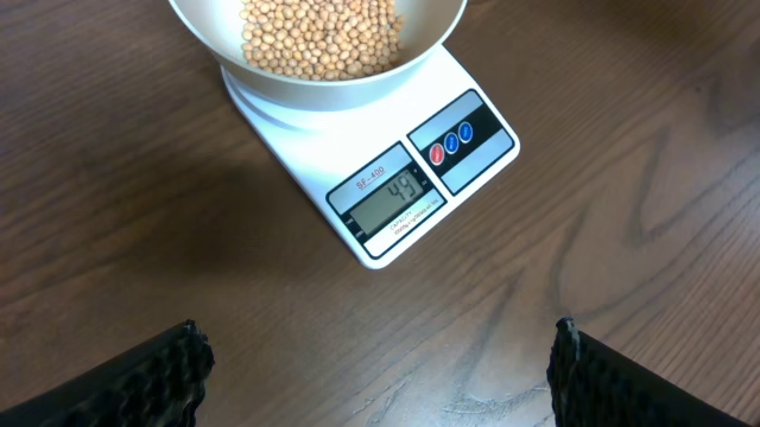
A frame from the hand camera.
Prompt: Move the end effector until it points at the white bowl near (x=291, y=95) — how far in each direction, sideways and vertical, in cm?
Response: left 4.7, then up 3.9

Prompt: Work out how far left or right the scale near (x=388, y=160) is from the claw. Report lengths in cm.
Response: right 0.4

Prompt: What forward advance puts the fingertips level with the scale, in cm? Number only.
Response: 18.8

